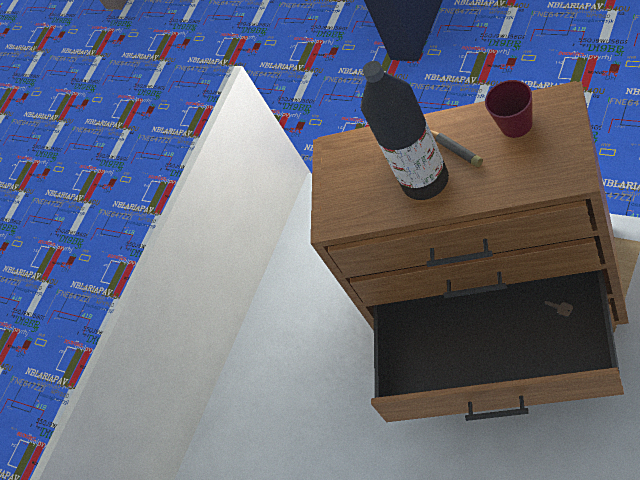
(1) Of the two, the spot at pixel 550,286 and the bottle at pixel 403,133, which is closest to the camera?
Solution: the bottle at pixel 403,133
(2) What's the z-distance of the marker at pixel 457,149 from the camera in meters?
Solution: approx. 1.70 m
(3) Please tell me the depth of the cup at pixel 509,104 as seen from the camera. [meters]
Solution: approx. 1.70 m
(4) Straight-line distance, the spot at pixel 637,147 to the marker at pixel 457,149 in meters?
Solution: approx. 1.52 m
